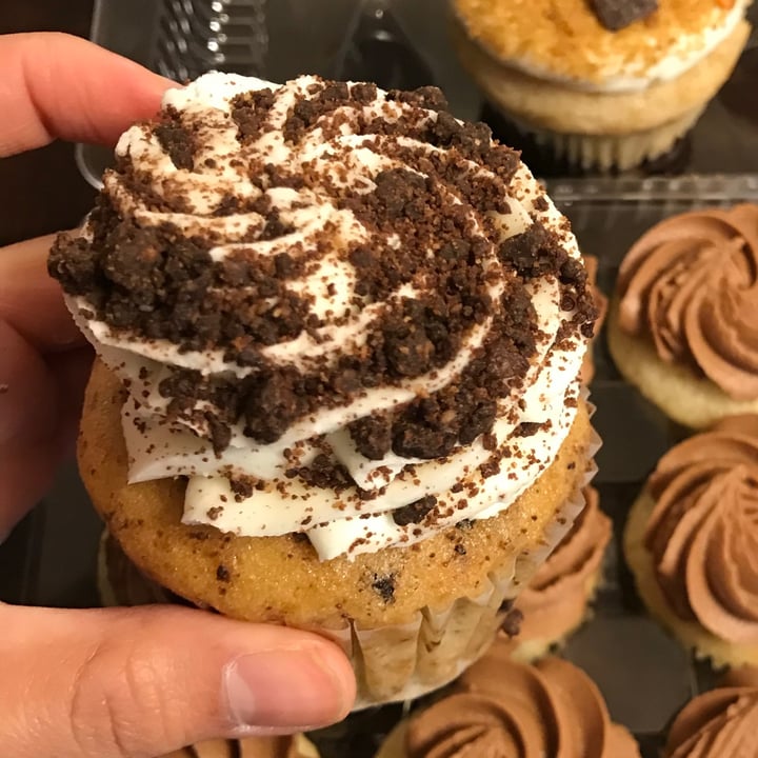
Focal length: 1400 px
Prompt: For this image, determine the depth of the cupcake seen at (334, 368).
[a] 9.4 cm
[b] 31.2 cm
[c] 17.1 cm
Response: [c] 17.1 cm

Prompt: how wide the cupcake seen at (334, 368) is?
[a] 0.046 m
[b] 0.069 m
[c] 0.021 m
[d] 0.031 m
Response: [b] 0.069 m

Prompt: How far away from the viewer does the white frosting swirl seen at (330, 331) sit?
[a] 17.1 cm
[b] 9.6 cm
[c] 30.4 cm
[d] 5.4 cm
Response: [a] 17.1 cm

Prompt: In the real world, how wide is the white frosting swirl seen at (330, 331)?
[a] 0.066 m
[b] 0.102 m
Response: [a] 0.066 m

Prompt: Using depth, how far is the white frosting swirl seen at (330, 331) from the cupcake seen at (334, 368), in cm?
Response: 0.5 cm

